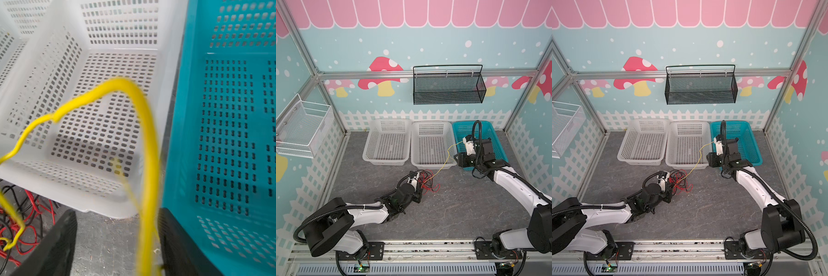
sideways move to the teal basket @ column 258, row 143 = 21.8 centimeters right
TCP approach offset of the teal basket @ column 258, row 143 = 14.8 centimeters
